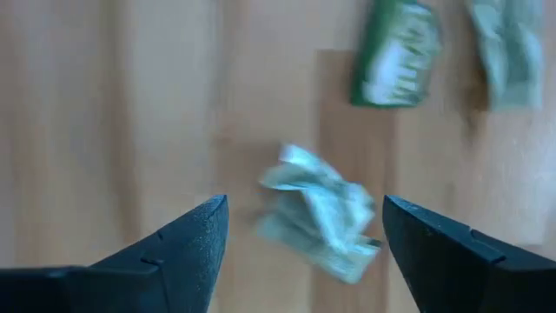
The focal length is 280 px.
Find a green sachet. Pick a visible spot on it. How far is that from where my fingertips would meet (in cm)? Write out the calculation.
Where the fingertips would meet: at (309, 206), depth ~ 10.9 cm
Green sachet: at (400, 48), depth ~ 12.9 cm
Ahead = object depth - fingertip depth = 12.9 - 10.9 = 2.0 cm
Right of the fingertips ~ 4.4 cm
Down from the fingertips ~ -6.9 cm
Distance = sqrt(ahead**2 + right**2 + down**2) = sqrt(2.0**2 + 4.4**2 + (-6.9)**2) = 8.4 cm
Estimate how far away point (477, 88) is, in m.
0.139
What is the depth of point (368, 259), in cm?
15.0
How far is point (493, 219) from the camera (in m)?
0.153
